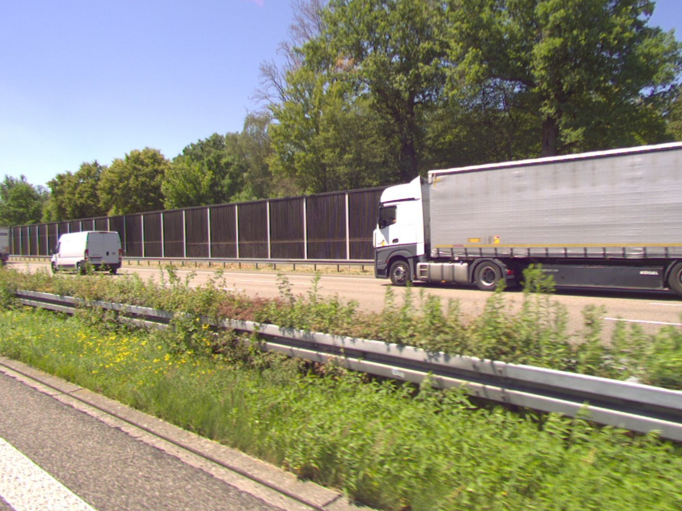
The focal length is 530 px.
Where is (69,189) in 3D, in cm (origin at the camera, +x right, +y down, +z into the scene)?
(-3359, -804, 6842)

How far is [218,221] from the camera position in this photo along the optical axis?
43.3 m

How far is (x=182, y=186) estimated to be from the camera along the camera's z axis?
164ft

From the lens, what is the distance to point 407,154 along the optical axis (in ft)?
150

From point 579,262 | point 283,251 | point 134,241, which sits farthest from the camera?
point 283,251

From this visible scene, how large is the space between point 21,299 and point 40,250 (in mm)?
71788

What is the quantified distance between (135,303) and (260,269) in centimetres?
3089

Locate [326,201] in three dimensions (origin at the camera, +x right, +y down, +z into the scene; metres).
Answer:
(-0.88, -3.41, 34.36)

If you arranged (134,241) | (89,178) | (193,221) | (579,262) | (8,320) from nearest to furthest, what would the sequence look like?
(8,320), (579,262), (134,241), (193,221), (89,178)

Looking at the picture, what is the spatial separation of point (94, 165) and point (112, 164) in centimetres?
1525

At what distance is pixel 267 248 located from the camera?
128 ft

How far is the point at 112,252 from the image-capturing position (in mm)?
29144

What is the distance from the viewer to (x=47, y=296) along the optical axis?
34.3ft

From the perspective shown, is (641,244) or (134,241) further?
(134,241)

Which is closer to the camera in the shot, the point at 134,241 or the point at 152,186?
the point at 134,241

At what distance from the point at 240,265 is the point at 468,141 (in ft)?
66.8

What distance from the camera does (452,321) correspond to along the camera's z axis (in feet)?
32.9

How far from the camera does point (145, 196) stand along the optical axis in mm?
53955

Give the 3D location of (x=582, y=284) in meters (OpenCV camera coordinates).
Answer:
(7.88, 0.94, 16.78)

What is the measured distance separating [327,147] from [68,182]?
46.7 metres

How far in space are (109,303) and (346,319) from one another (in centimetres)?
439

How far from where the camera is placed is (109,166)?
57.4 metres

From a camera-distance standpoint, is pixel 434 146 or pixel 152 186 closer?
pixel 434 146
